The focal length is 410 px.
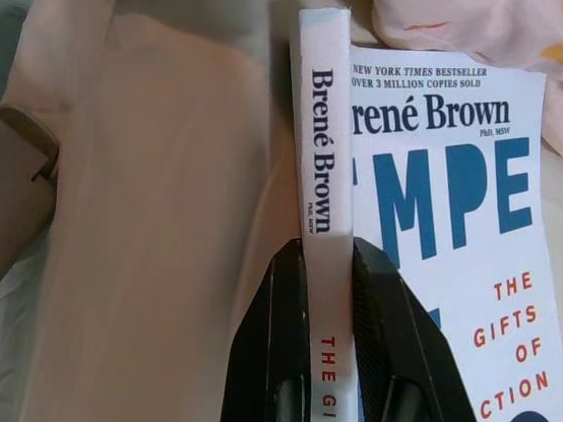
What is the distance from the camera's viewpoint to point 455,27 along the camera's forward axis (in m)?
0.131

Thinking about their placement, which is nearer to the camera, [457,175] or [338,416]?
[338,416]

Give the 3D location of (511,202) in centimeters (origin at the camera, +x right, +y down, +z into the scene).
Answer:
(8.8, -0.3, 15.4)

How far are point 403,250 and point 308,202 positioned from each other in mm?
49

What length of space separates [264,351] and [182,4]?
9.8cm

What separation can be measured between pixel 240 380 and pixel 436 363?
0.033 meters

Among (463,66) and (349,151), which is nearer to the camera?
(349,151)

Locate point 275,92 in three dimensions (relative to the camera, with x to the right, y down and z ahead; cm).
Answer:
(-0.2, -3.5, 11.8)

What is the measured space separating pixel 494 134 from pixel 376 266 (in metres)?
0.089

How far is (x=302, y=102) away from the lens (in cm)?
9.4

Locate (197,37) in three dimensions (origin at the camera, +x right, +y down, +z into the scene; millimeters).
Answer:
(-24, -50, 116)

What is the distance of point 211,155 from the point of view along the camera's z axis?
0.379ft

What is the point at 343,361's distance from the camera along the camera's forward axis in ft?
0.330

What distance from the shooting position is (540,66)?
15.3 cm

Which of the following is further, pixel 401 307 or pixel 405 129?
pixel 405 129

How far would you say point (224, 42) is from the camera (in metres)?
0.114

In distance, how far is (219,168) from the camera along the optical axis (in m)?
0.116

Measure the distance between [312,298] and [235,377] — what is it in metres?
0.033

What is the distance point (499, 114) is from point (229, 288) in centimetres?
11.5

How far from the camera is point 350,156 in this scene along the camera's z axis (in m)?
0.096

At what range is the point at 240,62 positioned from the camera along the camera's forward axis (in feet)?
0.376
